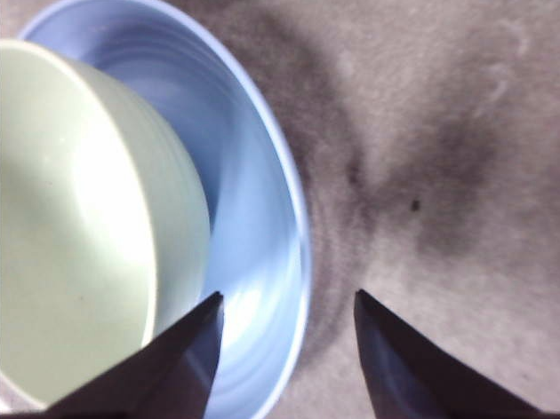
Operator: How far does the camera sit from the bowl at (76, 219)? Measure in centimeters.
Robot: The bowl at (76, 219) sits about 19.7 cm away.
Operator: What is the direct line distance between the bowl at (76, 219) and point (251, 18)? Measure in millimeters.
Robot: Roughly 125 mm.
